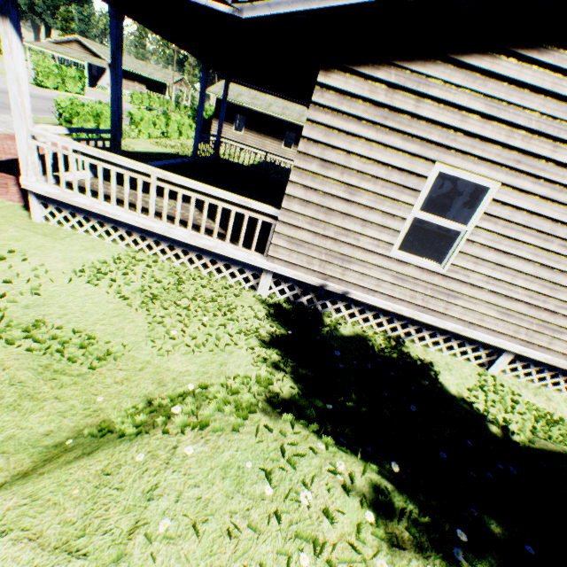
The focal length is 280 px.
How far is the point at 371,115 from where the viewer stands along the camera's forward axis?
4184mm

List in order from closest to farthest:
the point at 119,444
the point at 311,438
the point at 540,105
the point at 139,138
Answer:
the point at 119,444
the point at 311,438
the point at 540,105
the point at 139,138

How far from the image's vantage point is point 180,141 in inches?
1018

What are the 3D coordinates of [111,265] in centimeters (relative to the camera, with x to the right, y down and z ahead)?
(-321, -34, 528)

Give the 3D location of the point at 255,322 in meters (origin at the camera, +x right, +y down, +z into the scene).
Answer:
(-0.50, 0.70, 5.06)

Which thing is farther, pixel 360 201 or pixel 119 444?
pixel 360 201

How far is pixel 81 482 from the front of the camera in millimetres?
2018

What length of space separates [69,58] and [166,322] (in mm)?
60663

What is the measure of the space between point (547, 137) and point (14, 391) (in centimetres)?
705

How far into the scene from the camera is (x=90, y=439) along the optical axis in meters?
2.53

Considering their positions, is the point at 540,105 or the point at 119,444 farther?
the point at 540,105

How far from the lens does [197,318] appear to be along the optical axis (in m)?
4.72

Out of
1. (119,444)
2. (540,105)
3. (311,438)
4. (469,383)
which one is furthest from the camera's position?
(469,383)

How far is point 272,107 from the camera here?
26047 millimetres

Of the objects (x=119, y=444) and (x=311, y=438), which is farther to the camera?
(x=311, y=438)

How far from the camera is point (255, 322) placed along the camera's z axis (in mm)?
5059

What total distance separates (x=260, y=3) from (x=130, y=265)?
4543 mm

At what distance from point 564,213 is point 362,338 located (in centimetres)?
372

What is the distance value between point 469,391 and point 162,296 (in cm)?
570

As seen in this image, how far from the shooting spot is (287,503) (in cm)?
221

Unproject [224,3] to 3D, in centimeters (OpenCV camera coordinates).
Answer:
(-72, -342, 346)

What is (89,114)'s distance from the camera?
52.2 feet

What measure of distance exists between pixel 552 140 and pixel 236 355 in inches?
215
